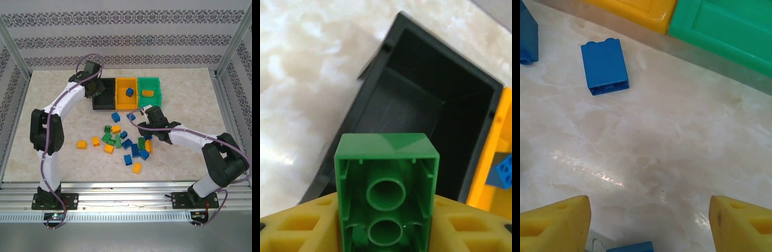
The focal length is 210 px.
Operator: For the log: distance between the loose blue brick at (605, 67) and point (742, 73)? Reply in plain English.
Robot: Measured in 3D, the distance from the loose blue brick at (605, 67) to point (742, 73) is 11.8 centimetres.
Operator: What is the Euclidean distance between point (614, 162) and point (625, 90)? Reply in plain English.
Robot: The Euclidean distance from point (614, 162) to point (625, 90) measures 6.0 centimetres.
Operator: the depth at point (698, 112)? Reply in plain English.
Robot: From where the picture was taken, point (698, 112) is about 16.9 centimetres away.
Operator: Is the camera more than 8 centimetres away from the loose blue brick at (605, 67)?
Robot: yes
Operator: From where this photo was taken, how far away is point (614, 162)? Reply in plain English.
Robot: Seen from the camera, point (614, 162) lies at a depth of 15.8 centimetres.
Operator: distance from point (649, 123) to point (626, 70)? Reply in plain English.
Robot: Taking depth into account, point (649, 123) and point (626, 70) are 5.1 centimetres apart.
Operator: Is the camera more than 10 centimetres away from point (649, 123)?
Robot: yes
